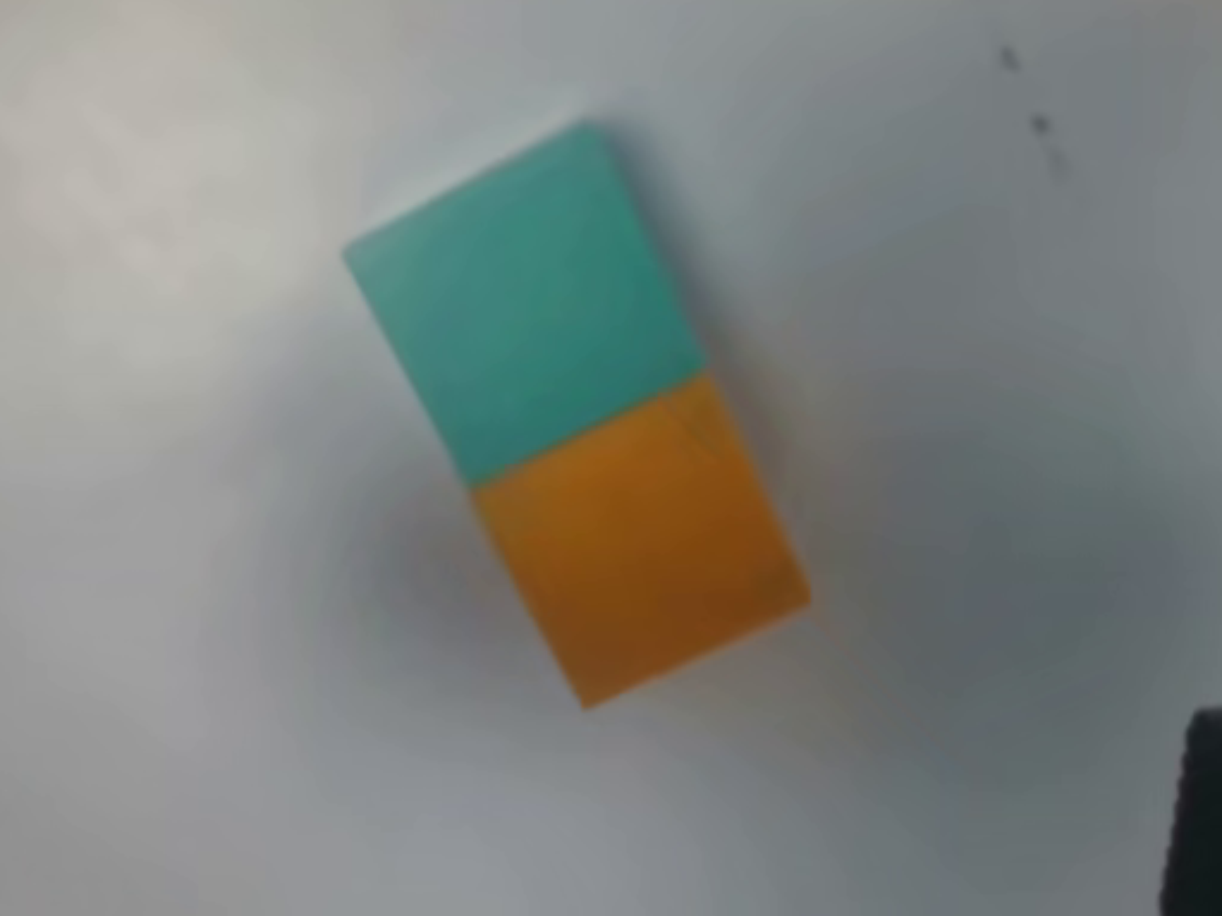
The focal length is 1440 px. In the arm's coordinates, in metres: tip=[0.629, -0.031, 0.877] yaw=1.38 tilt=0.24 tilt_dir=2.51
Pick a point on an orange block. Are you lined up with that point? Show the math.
Orange block: pixel (644, 546)
Spot straight below the gripper: (446, 481)
Error right in the image ≈ 0.028 m
Error up in the image ≈ -0.003 m
Image right, in the arm's axes = (cos(yaw), sin(yaw)) = (cos(1.38), sin(1.38)) = (0.190, 0.982)
Image up, in the arm's axes = (-sin(yaw), cos(yaw)) = (-0.982, 0.190)
Move = error right · image right + error up · image up = 0.028 · (0.190, 0.982) + (-0.003) · (-0.982, 0.190) = (0.008, 0.027) m
New position = tip + move = (0.629, -0.031) + (0.008, 0.027) = (0.637, -0.004) m
Length of the move = √(0.008² + 0.027²) = 0.028 m
Lined up (within 0.02 m)? 0.028 ≥ 0.02, so no
